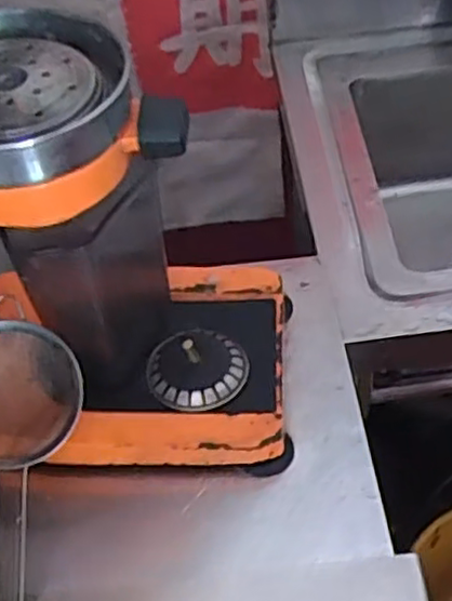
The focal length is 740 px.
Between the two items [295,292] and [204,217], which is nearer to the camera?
[295,292]

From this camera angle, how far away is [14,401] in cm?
54.3

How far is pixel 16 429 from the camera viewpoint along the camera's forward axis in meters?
0.53

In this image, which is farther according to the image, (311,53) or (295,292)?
(311,53)

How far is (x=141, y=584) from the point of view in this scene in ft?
1.59

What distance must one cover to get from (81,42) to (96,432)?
0.817 feet

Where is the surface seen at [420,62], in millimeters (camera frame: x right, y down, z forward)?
(243, -293, 955)

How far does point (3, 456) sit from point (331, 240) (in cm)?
35.1

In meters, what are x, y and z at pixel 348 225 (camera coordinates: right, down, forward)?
(0.119, -0.071, 0.722)

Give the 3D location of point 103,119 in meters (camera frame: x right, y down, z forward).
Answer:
(-0.060, -0.089, 0.394)

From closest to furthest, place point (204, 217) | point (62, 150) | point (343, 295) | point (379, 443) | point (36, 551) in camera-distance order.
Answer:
point (62, 150), point (36, 551), point (343, 295), point (379, 443), point (204, 217)

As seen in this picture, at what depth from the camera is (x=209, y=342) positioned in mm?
574

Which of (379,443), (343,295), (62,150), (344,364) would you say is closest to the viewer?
(62,150)

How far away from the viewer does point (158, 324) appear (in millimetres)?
591

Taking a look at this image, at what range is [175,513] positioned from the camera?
524 mm

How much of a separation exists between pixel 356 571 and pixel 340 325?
0.740 ft

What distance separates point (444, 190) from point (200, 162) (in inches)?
17.73

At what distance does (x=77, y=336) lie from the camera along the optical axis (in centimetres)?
56.4

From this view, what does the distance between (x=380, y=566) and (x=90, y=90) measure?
33.8 centimetres

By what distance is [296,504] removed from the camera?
513mm

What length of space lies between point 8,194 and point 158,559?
25.9cm

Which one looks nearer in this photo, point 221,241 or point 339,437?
point 339,437

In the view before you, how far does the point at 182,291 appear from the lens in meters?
0.62
